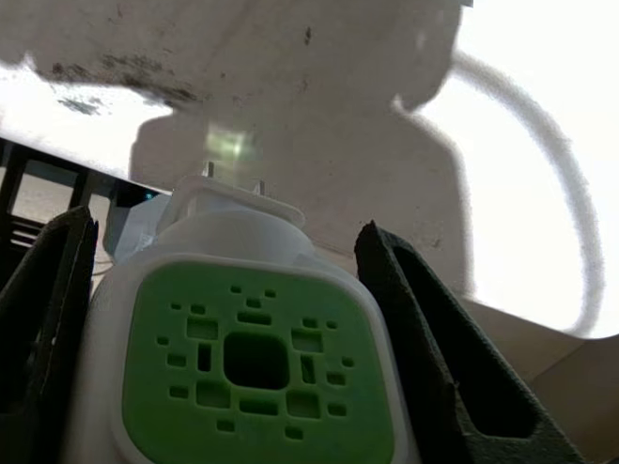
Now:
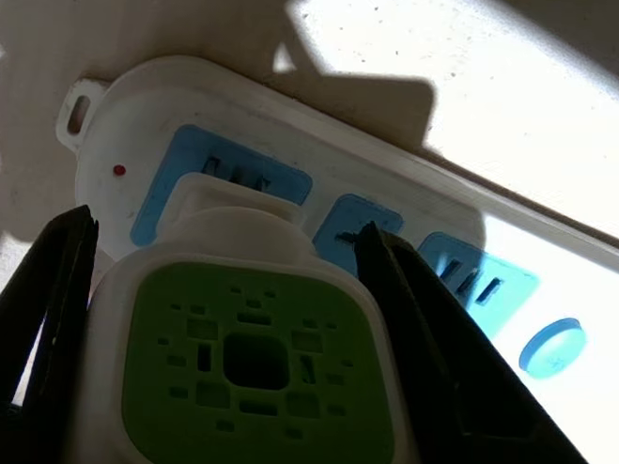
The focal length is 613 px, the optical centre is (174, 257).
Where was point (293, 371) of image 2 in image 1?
on the gripper
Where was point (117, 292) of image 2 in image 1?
on the gripper
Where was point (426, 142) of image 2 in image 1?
out of view
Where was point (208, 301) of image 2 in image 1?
on the gripper
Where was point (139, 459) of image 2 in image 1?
on the gripper
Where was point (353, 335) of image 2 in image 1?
on the gripper
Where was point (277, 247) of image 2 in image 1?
on the gripper
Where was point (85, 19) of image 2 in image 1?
out of view
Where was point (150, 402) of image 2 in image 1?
on the gripper
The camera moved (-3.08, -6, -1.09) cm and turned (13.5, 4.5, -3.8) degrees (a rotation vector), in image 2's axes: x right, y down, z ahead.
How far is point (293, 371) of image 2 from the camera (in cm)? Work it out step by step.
In image 1: it moves with the camera, so can't triangulate
Depth ≈ 8.4 cm
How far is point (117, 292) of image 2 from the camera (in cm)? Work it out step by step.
In image 1: it moves with the camera, so can't triangulate
Depth ≈ 9.1 cm
